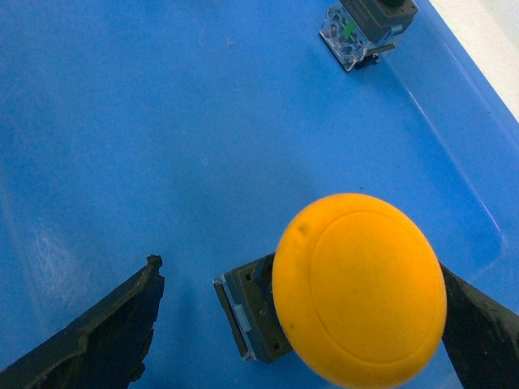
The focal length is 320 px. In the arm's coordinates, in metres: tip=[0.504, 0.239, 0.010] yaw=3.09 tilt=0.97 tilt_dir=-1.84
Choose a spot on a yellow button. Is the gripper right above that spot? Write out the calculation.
Yellow button: pixel (359, 287)
Where the gripper would land: (293, 273)
Error right in the image ≈ -0.004 m
Error up in the image ≈ -0.009 m
Image right, in the arm's axes = (cos(yaw), sin(yaw)) = (cos(3.09), sin(3.09)) = (-0.999, 0.052)
Image up, in the arm's axes = (-sin(yaw), cos(yaw)) = (-0.052, -0.999)
Move = error right × image right + error up × image up = -0.004 × (-0.999, 0.052) + (-0.009) × (-0.052, -0.999) = (0.004, 0.009) m
New position = tip + move = (0.504, 0.239) + (0.004, 0.009) = (0.508, 0.248) m
Distance to move = √(0.004² + 0.009²) = 0.010 m
Lined up (within 0.02 m)? 0.010 < 0.02, so yes
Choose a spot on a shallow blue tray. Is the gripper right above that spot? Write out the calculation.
Shallow blue tray: pixel (172, 129)
Where the gripper would land: (293, 273)
Error right in the image ≈ -0.045 m
Error up in the image ≈ 0.067 m
Image right, in the arm's axes = (cos(yaw), sin(yaw)) = (cos(3.09), sin(3.09)) = (-0.999, 0.052)
Image up, in the arm's axes = (-sin(yaw), cos(yaw)) = (-0.052, -0.999)
Move = error right × image right + error up × image up = -0.045 × (-0.999, 0.052) + 0.067 × (-0.052, -0.999) = (0.041, -0.069) m
New position = tip + move = (0.504, 0.239) + (0.041, -0.069) = (0.545, 0.170) m
Distance to move = √(0.041² + (-0.069)²) = 0.080 m
Lined up (within 0.02 m)? 0.080 ≥ 0.02, so no
